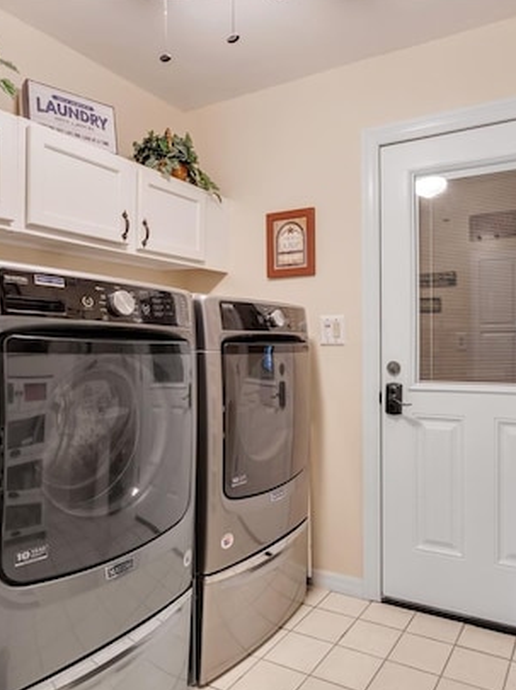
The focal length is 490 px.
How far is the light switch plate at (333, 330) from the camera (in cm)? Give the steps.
Edge pixels: (332, 314), (332, 346)
True size ≈ 15.4 cm
Size in pixels = 346 - 314 = 32 px
Depth = focal length * true size / size in pixels = 490 * 15.4 / 32 = 235.8 cm
